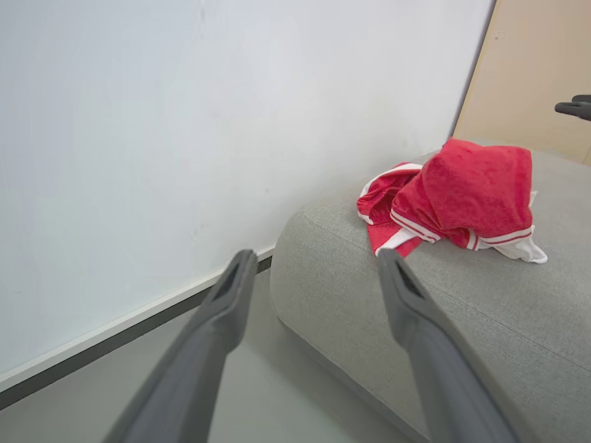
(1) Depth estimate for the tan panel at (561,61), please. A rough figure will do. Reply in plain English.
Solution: The tan panel at (561,61) sits about 43 in away.
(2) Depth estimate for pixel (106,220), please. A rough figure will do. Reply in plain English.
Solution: Pixel (106,220) sits about 20 in away.
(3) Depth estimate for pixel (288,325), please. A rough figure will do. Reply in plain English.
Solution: Pixel (288,325) sits about 23 in away.
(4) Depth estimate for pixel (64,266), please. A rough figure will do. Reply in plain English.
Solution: Pixel (64,266) sits about 19 in away.
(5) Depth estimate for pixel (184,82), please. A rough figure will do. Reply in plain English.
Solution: Pixel (184,82) sits about 20 in away.
